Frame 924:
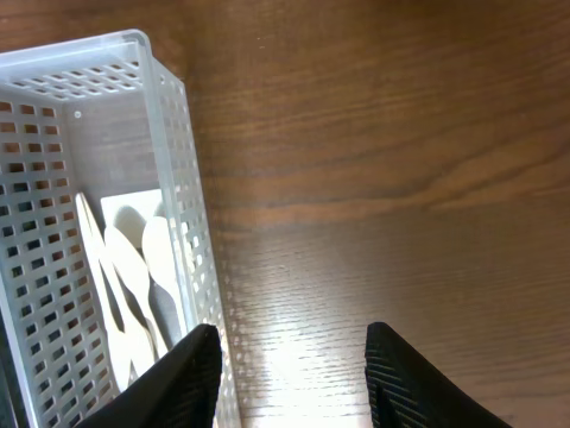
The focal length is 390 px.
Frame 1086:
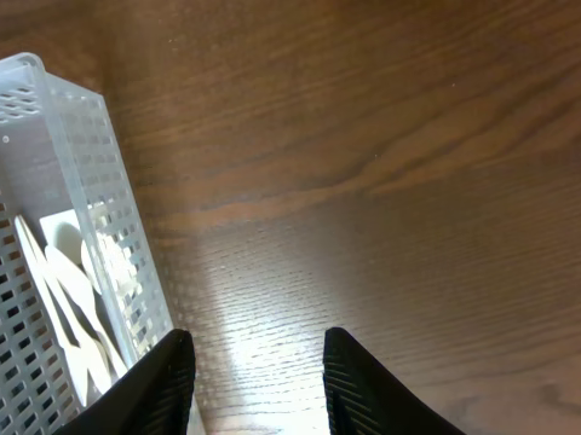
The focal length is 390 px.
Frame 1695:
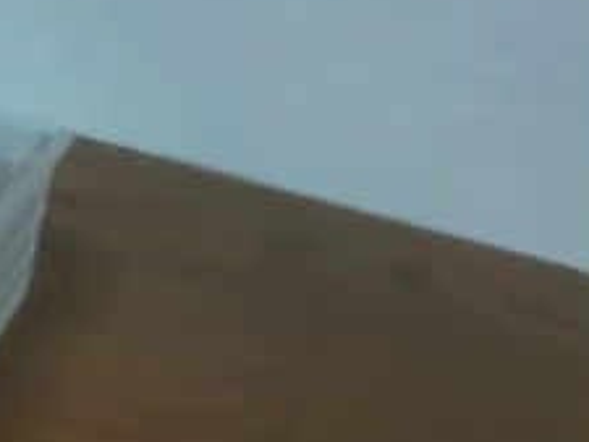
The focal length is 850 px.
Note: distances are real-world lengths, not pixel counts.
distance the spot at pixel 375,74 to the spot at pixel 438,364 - 217 millimeters
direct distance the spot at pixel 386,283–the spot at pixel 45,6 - 296 millimeters
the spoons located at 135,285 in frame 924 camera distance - 312 millimeters
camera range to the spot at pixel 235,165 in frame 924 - 305 millimeters
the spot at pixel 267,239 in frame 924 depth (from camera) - 312 millimeters
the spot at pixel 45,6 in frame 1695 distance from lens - 581 millimeters
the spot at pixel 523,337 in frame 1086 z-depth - 319 millimeters
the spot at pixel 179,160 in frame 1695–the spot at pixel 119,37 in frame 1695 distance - 97 millimeters
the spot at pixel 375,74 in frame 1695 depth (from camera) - 596 millimeters
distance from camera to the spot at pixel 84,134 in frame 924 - 307 millimeters
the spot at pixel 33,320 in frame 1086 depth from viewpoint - 301 millimeters
